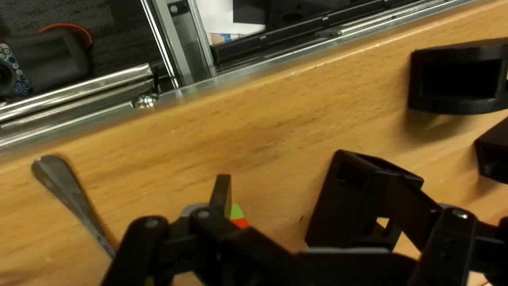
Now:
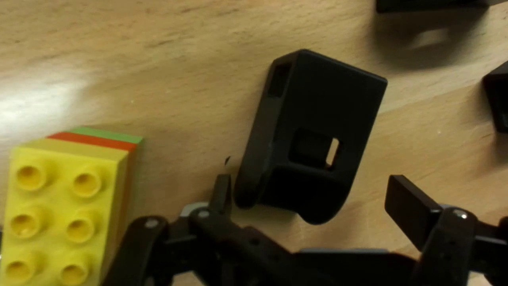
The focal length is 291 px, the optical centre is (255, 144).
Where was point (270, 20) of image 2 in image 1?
[336, 122]
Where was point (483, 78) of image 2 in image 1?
[475, 141]
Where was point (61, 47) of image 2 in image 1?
[196, 160]
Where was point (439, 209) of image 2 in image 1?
on the gripper
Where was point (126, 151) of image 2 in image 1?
hidden
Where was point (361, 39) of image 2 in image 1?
[396, 126]
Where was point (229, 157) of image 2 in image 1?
[302, 217]
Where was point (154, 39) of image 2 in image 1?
[258, 146]
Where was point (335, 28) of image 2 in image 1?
[379, 121]
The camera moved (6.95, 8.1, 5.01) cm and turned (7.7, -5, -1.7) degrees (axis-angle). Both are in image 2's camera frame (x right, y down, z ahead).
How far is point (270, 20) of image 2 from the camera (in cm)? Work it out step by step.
Same point in image 1: (336, 122)
Lens distortion: small
With the camera's turn undone = (336, 122) rotated by (-7.7, 5, 1.7) degrees = (364, 164)
Parallax in y = 164 - 20 = 144 px
Pixels from centre = 164 - 144 = 20 px
Depth = (focal length * move down - pixels from centre * move ahead) / parallax = (291 * 8.1 - 20 * 5.01) / 144 = (2357.1 - 100.2) / 144 = 2256.9 / 144 = 15.7 cm
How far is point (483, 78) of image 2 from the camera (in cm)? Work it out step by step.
Same point in image 1: (475, 141)
Lens distortion: small
With the camera's turn undone = (475, 141) rotated by (-7.7, 5, 1.7) degrees = (520, 189)
Parallax in y = 189 - 78 = 111 px
Pixels from centre = 189 - 144 = 45 px
Depth = (focal length * move down - pixels from centre * move ahead) / parallax = (291 * 8.1 - 45 * 5.01) / 111 = (2357.1 - 225.45) / 111 = 2131.65 / 111 = 19.2 cm
